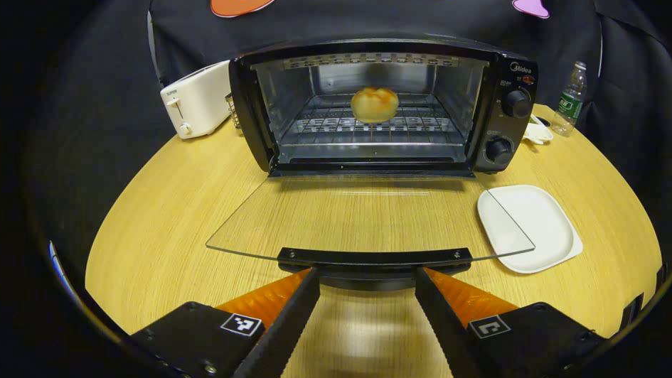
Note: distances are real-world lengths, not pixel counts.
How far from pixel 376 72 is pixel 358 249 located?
34.7 cm

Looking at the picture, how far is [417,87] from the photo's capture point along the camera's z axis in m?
0.36

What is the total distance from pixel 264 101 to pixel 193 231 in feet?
0.68

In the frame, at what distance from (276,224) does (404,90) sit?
0.34 m

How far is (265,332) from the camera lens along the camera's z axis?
0.08 metres

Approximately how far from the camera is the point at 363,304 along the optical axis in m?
0.17

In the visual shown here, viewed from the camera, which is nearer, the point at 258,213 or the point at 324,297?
the point at 324,297

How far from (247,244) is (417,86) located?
39.8cm

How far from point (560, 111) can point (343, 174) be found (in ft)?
1.61

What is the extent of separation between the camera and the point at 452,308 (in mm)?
86

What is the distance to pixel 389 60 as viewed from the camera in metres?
0.17

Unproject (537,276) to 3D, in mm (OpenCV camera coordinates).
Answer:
(195, 108, 143)

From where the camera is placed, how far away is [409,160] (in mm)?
252

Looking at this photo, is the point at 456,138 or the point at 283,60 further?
the point at 456,138

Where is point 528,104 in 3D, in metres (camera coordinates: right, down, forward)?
(0.187, -0.094, 0.148)

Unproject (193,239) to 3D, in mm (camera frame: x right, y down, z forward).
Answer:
(-188, 76, 245)

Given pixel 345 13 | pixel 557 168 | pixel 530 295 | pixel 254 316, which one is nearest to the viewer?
pixel 254 316

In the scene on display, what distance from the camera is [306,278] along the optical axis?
132mm

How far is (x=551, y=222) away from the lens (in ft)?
0.57

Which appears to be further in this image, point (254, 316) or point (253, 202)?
point (253, 202)

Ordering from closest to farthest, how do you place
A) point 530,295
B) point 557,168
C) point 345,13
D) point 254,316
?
point 254,316
point 530,295
point 557,168
point 345,13

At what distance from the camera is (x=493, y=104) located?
17.2 centimetres

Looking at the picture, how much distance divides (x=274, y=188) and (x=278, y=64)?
0.575ft
